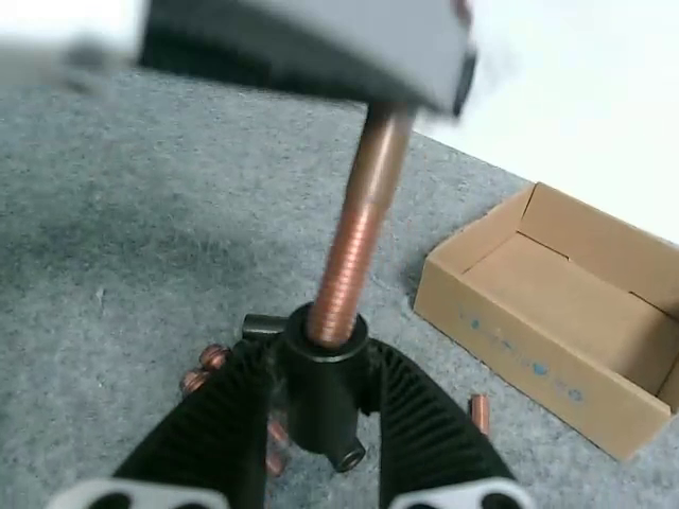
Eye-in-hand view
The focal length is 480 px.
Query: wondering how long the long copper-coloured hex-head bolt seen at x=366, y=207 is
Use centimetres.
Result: about 5.4 cm
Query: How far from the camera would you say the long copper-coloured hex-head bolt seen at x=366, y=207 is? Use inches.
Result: about 3.9 in
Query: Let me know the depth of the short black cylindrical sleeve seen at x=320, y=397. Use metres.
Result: about 0.111 m
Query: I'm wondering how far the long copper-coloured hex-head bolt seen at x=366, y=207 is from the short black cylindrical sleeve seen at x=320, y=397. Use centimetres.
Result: about 4.6 cm
